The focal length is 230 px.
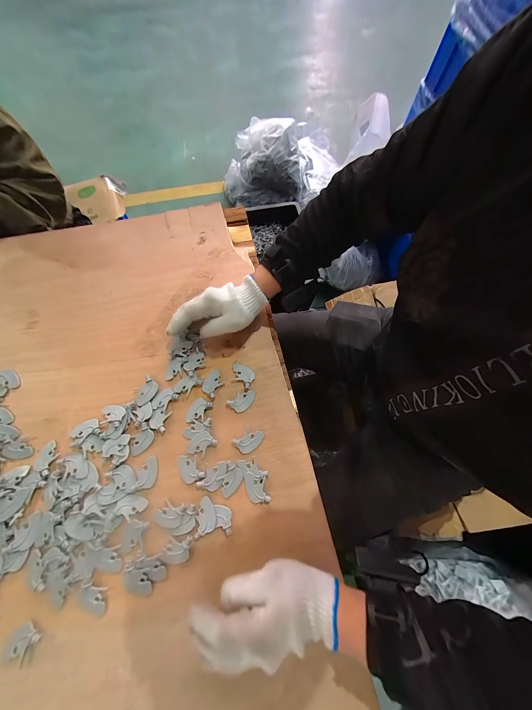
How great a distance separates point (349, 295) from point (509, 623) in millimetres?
654

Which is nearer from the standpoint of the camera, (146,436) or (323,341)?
(146,436)

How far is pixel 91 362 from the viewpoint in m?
0.411

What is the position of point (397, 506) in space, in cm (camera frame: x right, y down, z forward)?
(23.7, 27.3, 41.5)

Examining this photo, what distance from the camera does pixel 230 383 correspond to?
402 mm

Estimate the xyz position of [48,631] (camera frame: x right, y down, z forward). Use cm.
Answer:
(-27.6, 35.2, 29.4)

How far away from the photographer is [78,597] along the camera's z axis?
0.304m

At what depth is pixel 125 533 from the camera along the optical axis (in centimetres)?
32.5

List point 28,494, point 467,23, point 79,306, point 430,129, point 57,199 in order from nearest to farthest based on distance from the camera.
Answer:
point 430,129
point 28,494
point 79,306
point 57,199
point 467,23

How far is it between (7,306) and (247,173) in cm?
102.1

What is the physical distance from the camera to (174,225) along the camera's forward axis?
51.6 centimetres

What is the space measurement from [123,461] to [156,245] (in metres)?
0.425

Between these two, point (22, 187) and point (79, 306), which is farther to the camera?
point (22, 187)

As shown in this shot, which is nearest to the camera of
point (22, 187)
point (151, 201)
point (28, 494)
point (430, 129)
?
point (430, 129)

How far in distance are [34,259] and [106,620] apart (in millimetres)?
635

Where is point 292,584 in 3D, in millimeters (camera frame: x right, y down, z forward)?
(31, 264, 266)

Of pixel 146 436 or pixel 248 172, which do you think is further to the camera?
pixel 248 172

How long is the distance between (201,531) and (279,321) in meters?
0.420

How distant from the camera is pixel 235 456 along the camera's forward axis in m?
0.362

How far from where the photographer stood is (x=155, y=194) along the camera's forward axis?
131.5 centimetres

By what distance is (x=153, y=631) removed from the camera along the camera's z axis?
0.296 meters

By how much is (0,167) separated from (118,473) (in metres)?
0.680

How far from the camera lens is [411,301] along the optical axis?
9.99 inches
